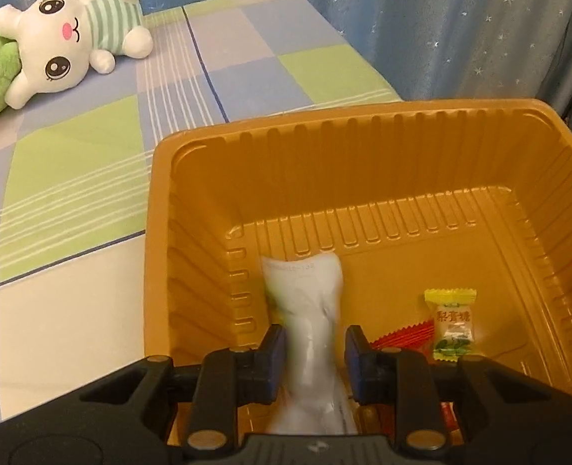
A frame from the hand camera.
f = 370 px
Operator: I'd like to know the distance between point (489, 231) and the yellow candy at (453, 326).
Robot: 8.8 cm
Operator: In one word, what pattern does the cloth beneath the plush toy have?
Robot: Plaid
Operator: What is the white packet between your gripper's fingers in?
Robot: The orange plastic bin
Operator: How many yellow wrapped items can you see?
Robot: There is one yellow wrapped item.
